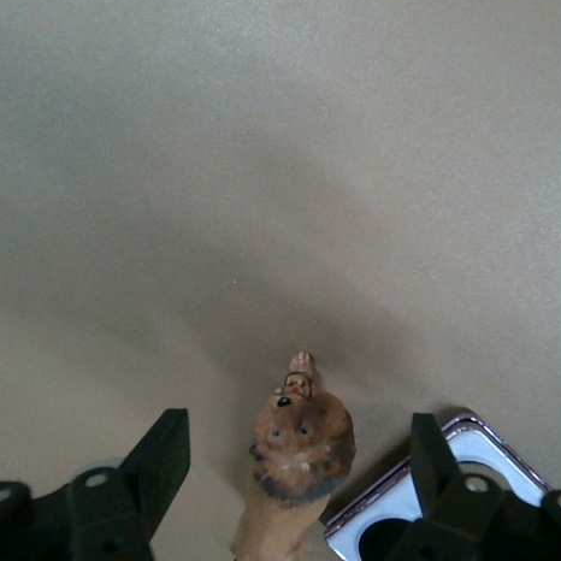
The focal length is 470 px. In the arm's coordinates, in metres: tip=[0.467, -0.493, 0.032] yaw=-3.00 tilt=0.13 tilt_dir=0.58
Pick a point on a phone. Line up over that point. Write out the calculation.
Phone: pixel (479, 452)
Where the gripper would land: (300, 453)
Error right in the picture ~ 0.065 m
Error up in the picture ~ -0.008 m
Picture right, in the arm's axes = (cos(yaw), sin(yaw)) = (cos(-3.00), sin(-3.00)) = (-0.990, -0.141)
Picture up, in the arm's axes = (-sin(yaw), cos(yaw)) = (0.141, -0.990)
Move = error right * picture right + error up * picture up = 0.065 * (-0.990, -0.141) + (-0.008) * (0.141, -0.990) = (-0.065, -0.001) m
Goal = tip + move = (0.467, -0.493) + (-0.065, -0.001) = (0.402, -0.494) m
Distance to move = sqrt((-0.065)**2 + (-0.001)**2) = 0.065 m
Already lined up (within 0.02 m)? 0.065 >= 0.02, so no
